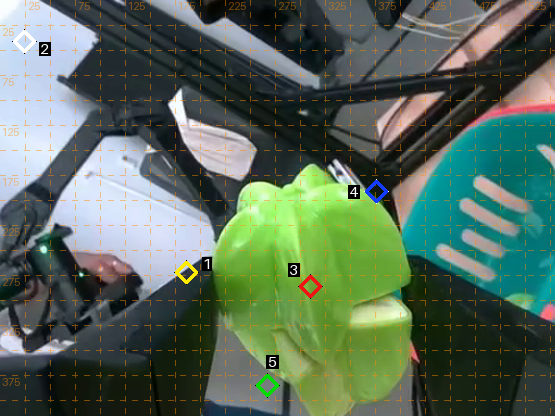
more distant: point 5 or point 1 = point 5
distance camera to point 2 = 2.872 meters
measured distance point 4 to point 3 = 0.556 meters
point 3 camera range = 0.089 meters
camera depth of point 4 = 0.625 meters
